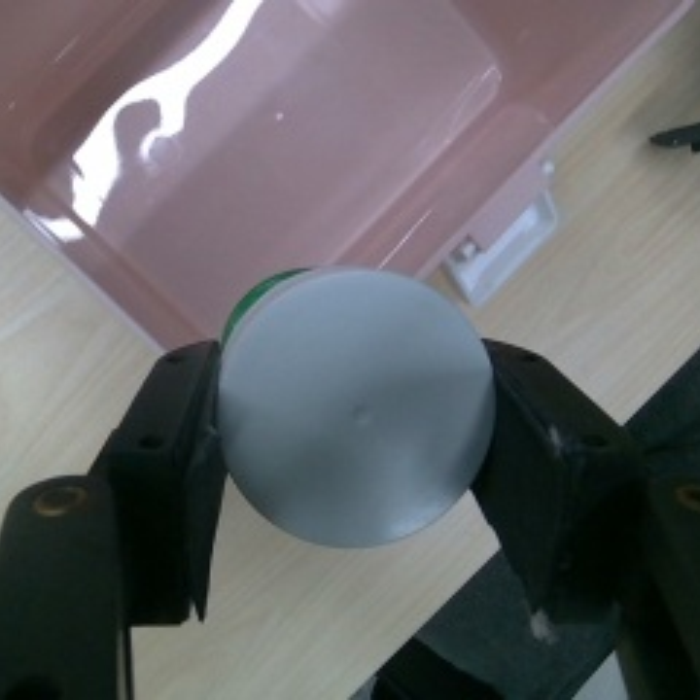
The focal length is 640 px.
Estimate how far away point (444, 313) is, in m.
0.090
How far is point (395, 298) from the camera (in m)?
0.089
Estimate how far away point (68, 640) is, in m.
0.050
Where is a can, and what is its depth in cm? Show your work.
Position in the image: (351, 406)
Opposite edges: (357, 269), (357, 546)
Size in pixels = 546 - 269 = 277 px
Physical size ≈ 4.0 cm
Depth = focal length · physical size / size in pixels = 640 · 4.0 / 277 = 9.2 cm
